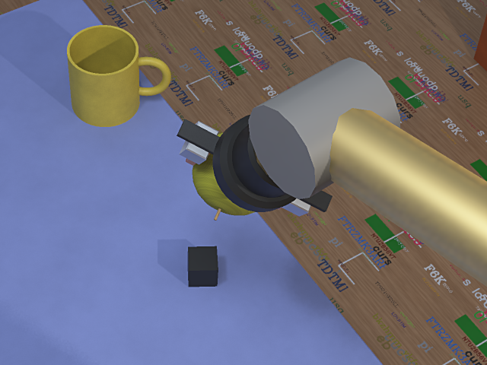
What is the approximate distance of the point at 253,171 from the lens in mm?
838

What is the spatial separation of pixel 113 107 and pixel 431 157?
66.8 centimetres

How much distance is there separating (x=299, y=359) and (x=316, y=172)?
0.463 m

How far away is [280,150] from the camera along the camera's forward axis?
2.490ft

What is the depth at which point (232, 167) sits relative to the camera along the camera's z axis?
2.865 feet

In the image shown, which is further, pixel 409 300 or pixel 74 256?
pixel 409 300

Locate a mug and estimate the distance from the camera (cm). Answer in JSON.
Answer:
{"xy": [112, 89], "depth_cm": 129.4}

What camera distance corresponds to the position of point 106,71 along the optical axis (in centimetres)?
137.9

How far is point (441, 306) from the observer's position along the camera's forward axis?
80.47 inches

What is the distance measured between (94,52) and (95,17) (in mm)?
117

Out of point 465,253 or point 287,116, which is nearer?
point 465,253

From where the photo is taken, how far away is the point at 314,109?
29.12 inches

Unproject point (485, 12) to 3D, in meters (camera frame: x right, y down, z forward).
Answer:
(0.529, -0.371, 2.531)

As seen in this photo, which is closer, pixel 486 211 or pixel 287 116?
pixel 486 211

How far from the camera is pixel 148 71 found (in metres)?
2.365

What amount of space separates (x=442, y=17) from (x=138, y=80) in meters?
1.327

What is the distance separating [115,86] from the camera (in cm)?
129.2

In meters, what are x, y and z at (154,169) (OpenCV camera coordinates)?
(-0.100, -0.015, 1.305)
